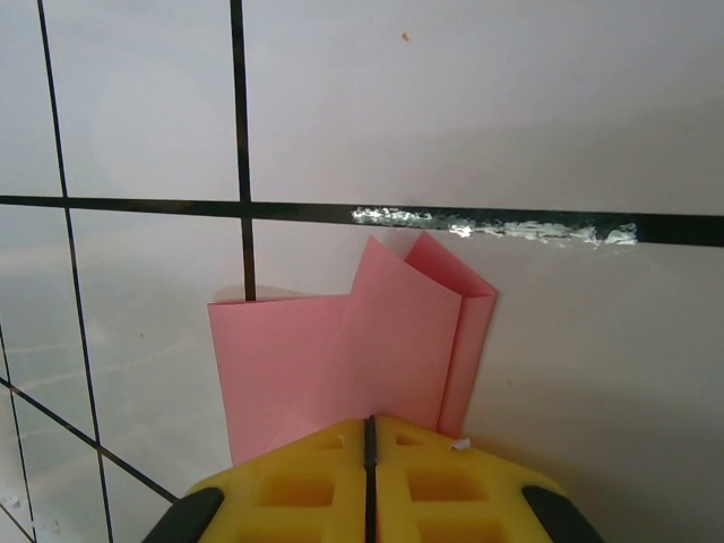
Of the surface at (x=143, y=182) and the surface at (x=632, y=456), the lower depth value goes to the surface at (x=632, y=456).
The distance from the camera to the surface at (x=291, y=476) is 0.07 m.
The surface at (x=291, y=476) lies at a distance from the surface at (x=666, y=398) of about 0.06 m.
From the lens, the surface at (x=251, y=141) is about 0.10 m away.
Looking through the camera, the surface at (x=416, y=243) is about 0.08 m away.
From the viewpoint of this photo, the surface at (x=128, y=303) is 0.15 m away.
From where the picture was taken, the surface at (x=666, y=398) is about 0.06 m away.
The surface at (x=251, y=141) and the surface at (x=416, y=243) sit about 0.05 m from each other.
